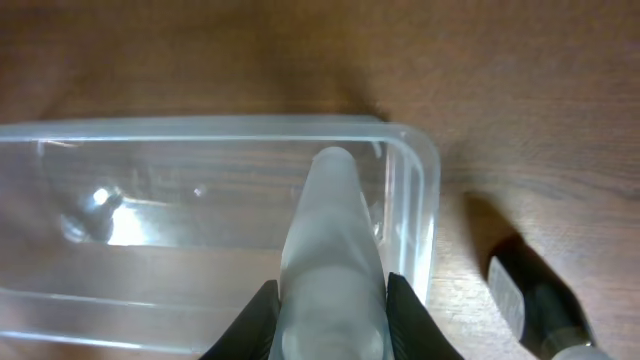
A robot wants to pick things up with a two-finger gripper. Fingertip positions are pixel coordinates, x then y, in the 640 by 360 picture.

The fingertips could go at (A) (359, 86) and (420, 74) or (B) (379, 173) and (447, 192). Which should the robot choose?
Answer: B

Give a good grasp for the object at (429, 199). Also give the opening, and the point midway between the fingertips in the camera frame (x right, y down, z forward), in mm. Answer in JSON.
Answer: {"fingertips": [[381, 200], [444, 191]], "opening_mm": 33, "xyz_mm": [52, 9, 176]}

